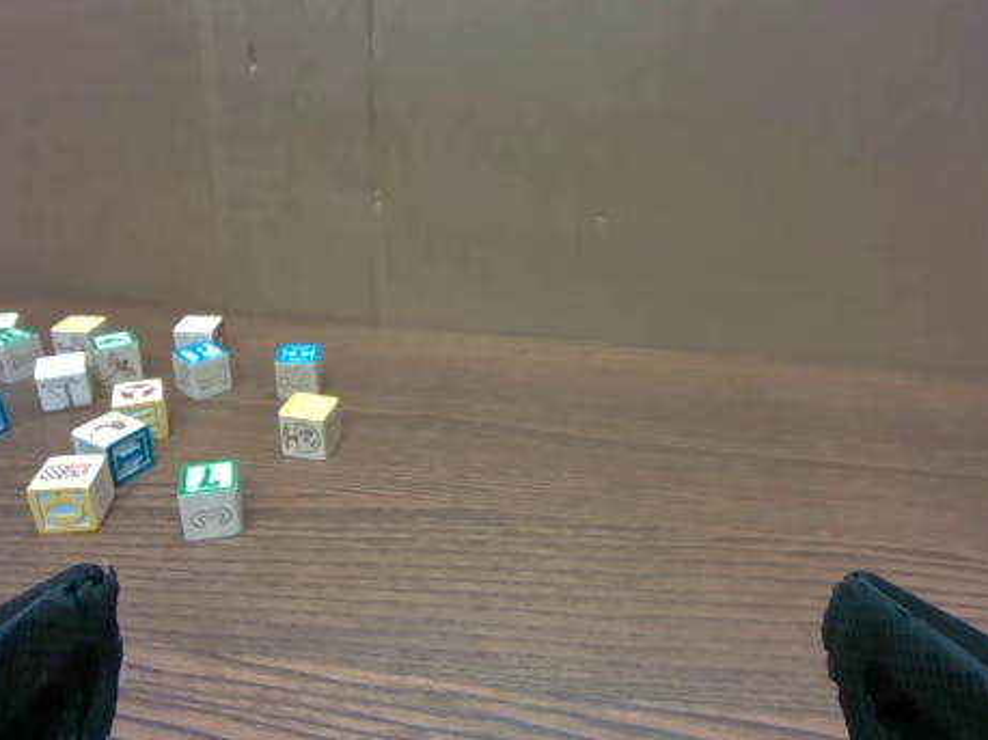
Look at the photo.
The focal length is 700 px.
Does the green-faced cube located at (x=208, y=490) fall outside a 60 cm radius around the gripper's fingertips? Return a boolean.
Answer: false
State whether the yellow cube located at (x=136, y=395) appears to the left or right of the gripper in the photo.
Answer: left
